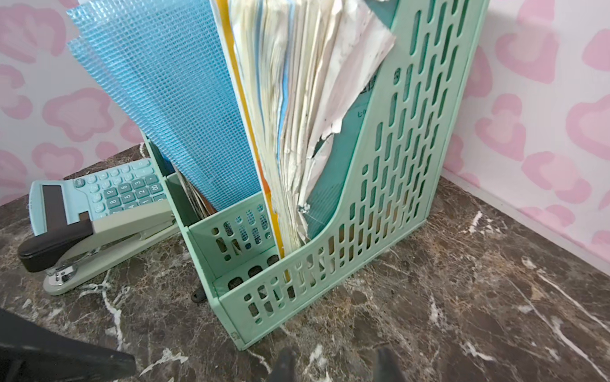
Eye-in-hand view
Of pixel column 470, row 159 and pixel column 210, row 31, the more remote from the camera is pixel column 470, row 159.
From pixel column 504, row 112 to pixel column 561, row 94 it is 6 cm.
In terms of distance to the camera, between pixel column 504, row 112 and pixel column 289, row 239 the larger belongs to pixel column 504, row 112.
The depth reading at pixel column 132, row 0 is 22 cm.
